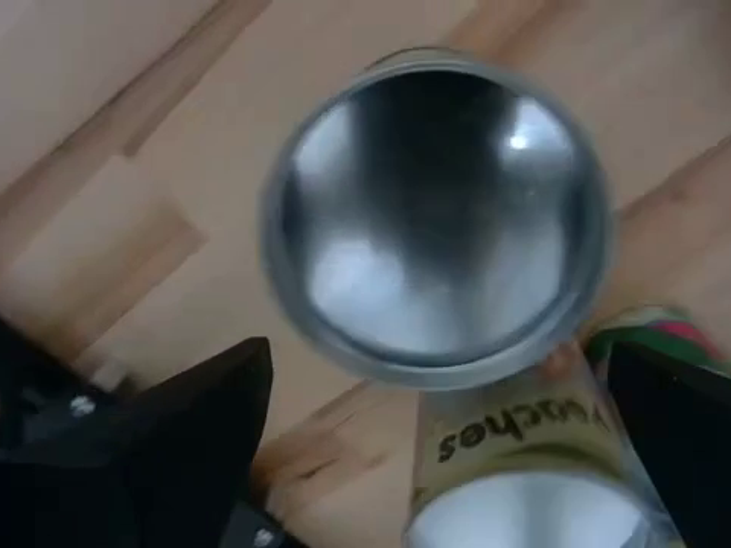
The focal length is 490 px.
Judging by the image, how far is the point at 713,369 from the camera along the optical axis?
166 millimetres

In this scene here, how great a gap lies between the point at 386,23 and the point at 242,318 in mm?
130

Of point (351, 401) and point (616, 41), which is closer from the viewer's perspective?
point (616, 41)

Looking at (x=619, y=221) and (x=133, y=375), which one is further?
(x=133, y=375)

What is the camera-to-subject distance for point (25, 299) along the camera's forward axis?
218 mm

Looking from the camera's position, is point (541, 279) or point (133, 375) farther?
point (133, 375)

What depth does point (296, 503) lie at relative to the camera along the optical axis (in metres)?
0.265

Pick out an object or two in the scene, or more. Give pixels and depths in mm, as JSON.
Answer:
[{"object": "labelled can", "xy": [524, 455], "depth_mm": 122}]

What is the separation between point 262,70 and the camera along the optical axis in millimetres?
174

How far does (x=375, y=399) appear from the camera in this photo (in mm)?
230

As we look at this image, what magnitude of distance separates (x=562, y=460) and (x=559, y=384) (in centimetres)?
2.9

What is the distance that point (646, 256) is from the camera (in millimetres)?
191

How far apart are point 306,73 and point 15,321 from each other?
168 mm

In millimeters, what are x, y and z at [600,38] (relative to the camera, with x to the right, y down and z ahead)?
(79, -79, 160)

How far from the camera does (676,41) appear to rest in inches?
6.20

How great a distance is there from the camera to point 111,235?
0.669ft

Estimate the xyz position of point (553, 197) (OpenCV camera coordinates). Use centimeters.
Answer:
(4.0, -1.6, 10.2)

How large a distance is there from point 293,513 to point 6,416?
14.1 centimetres
